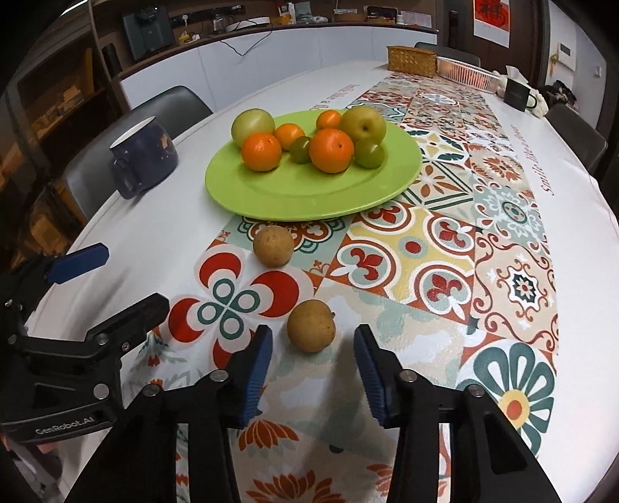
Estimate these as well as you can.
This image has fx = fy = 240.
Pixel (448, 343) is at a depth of 0.119m.
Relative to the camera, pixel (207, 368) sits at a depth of 0.127m.
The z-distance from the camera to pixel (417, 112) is 0.309m.
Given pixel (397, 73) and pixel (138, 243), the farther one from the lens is pixel (397, 73).
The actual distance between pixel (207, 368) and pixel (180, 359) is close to 0.023m.
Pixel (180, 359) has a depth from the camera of 0.131m.
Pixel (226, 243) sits 0.182m from the camera.
